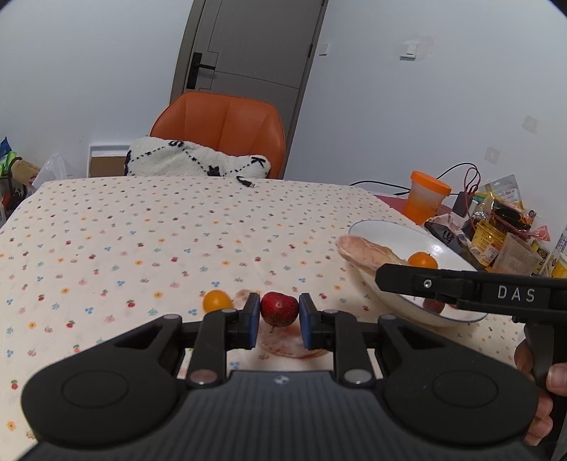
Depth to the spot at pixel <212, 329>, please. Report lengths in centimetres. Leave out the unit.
8.7
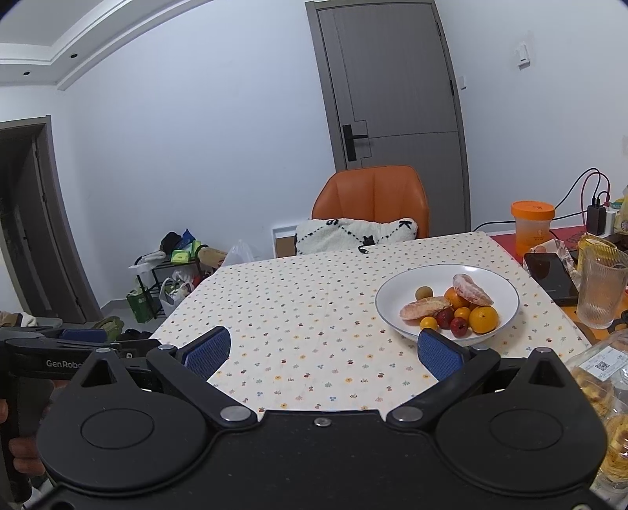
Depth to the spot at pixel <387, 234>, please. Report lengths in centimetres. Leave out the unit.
102.6
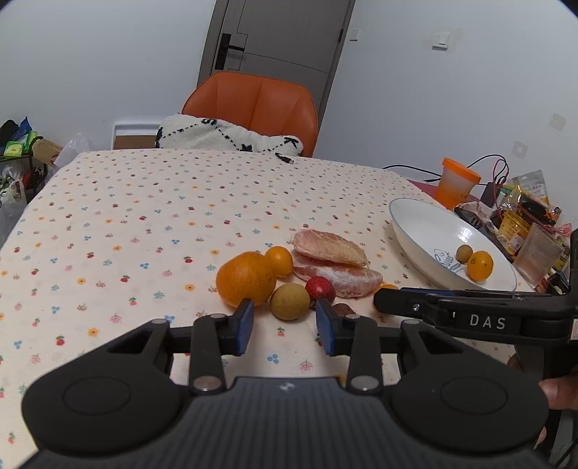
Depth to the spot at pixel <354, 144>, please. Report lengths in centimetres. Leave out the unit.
150.7
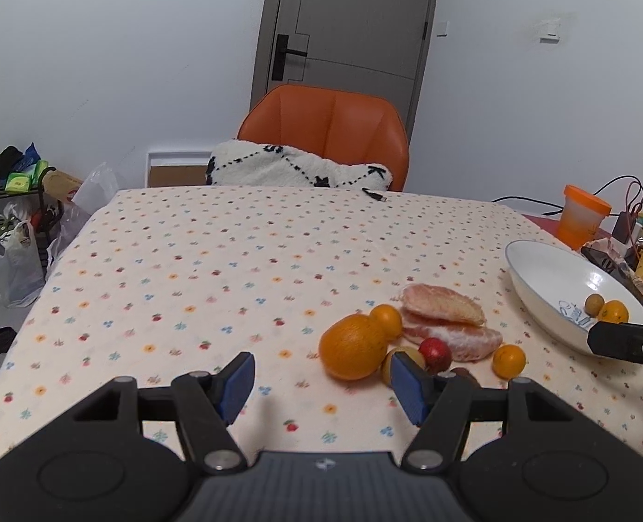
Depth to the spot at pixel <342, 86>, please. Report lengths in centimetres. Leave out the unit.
160.2
